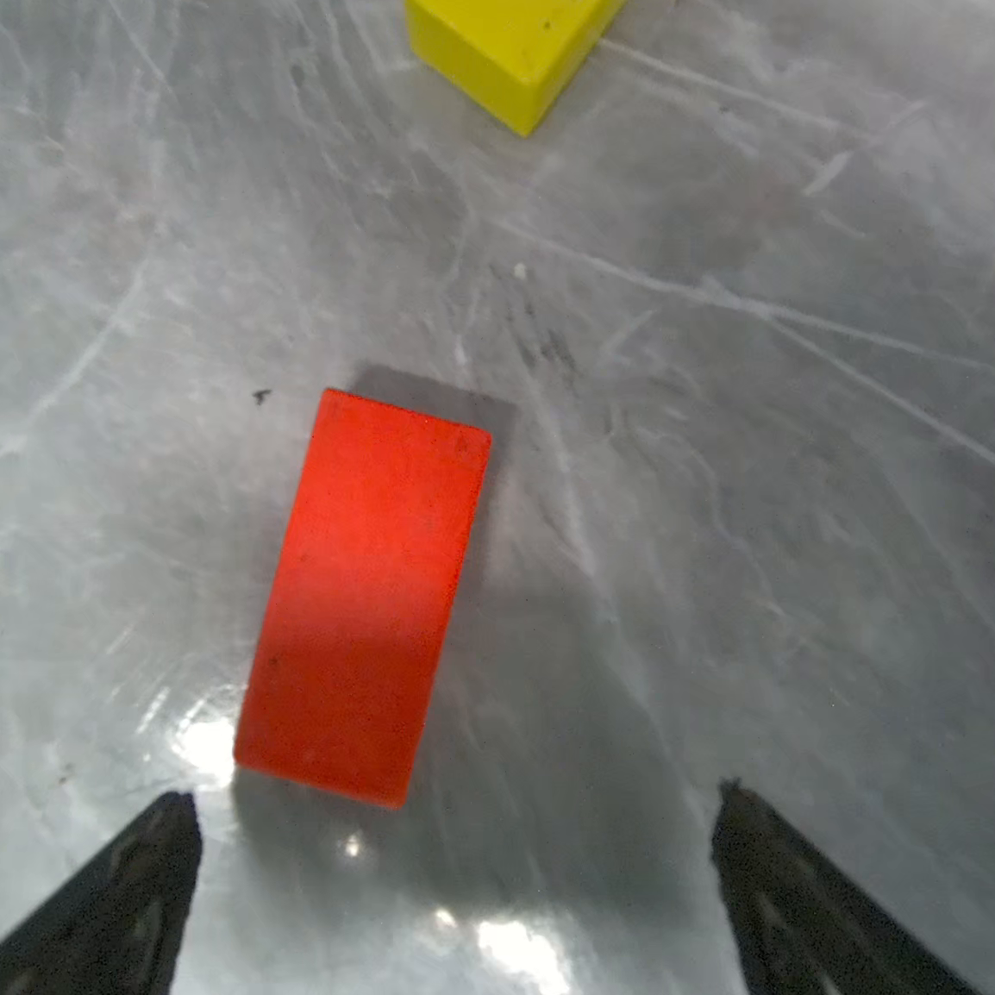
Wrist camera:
how far the yellow plank from gripper fingers
[m] Digits only. 0.122
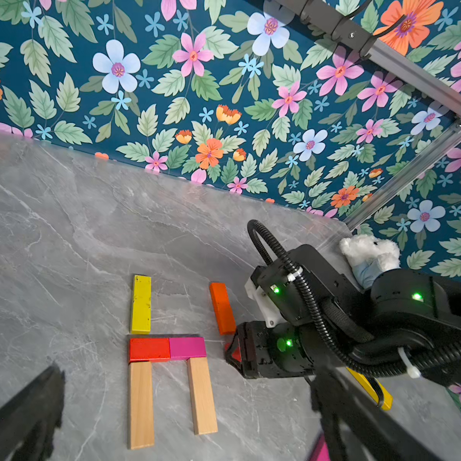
how far the plain wood block at <200, 385> from gripper fingers
[m] Digits only. 0.322
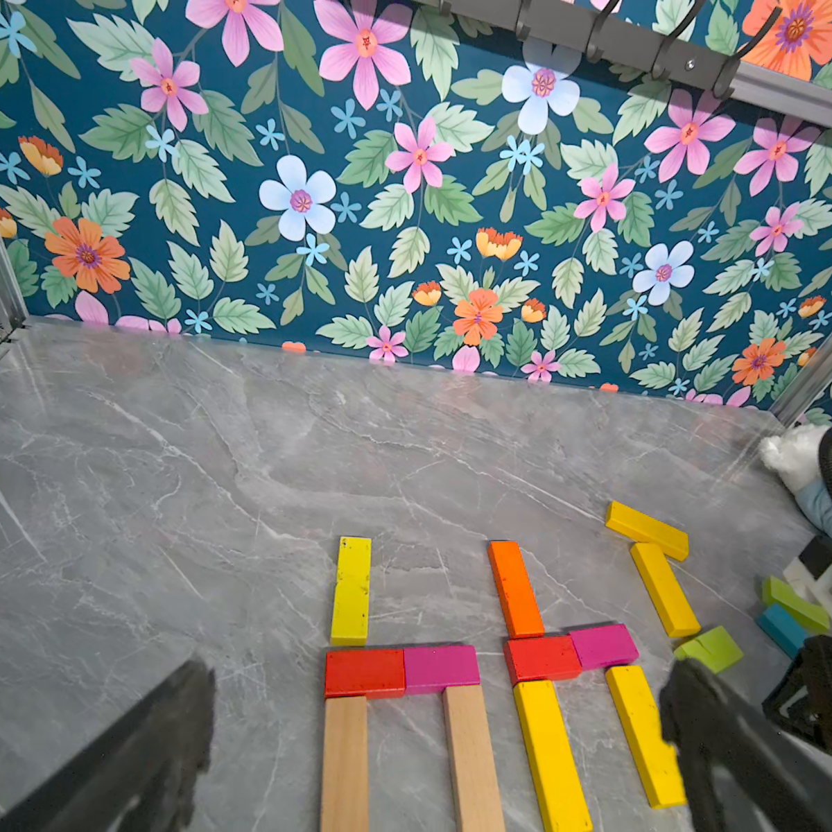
how far the yellow-green block at <635, 703> from gripper fingers
[m] Digits only. 0.370
